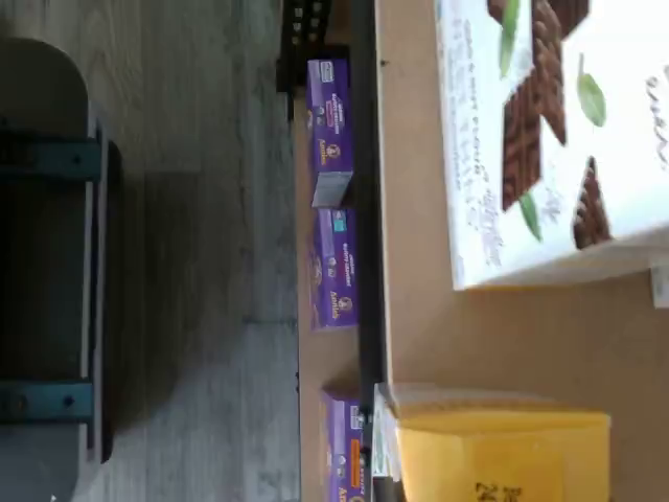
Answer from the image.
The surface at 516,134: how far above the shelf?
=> Approximately 8.6 cm.
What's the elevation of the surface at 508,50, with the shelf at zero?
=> Approximately 8.6 cm.
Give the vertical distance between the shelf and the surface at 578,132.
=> Approximately 12.3 cm.
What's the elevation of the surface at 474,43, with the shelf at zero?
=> Approximately 5.6 cm.
